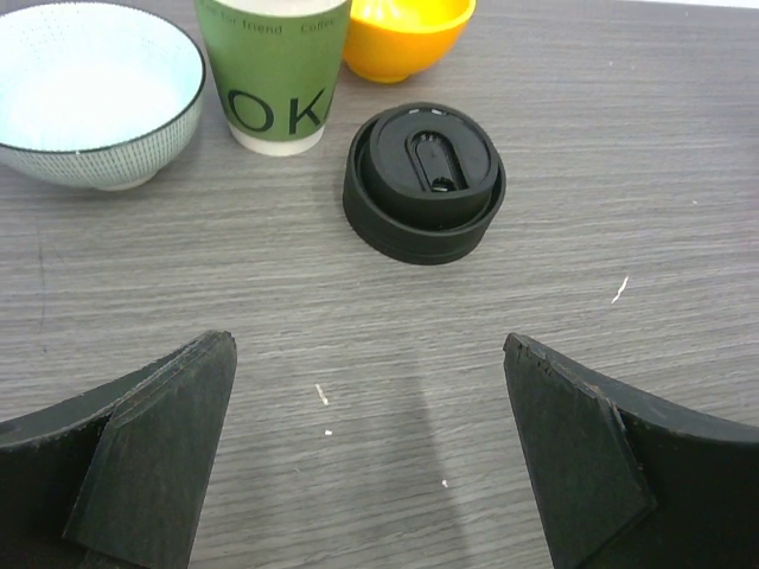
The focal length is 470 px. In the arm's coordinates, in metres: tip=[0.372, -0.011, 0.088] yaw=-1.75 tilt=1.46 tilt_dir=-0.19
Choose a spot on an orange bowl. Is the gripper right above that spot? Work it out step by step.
Orange bowl: at (399, 38)
Going straight down, the gripper lands at: (350, 416)
Offset right in the picture ≈ 0.017 m
Offset up in the picture ≈ 0.213 m
Picture right, in the arm's axes = (cos(yaw), sin(yaw)) = (cos(-1.75), sin(-1.75)) = (-0.178, -0.984)
Picture up, in the arm's axes = (-sin(yaw), cos(yaw)) = (0.984, -0.178)
Move = offset right × picture right + offset up × picture up = 0.017 × (-0.178, -0.984) + 0.213 × (0.984, -0.178) = (0.207, -0.055) m
Target = tip + move = (0.372, -0.011) + (0.207, -0.055) = (0.579, -0.066) m
Distance to move = √(0.207² + (-0.055)²) = 0.214 m
Lined up (within 0.02 m)? 0.214 ≥ 0.02, so no
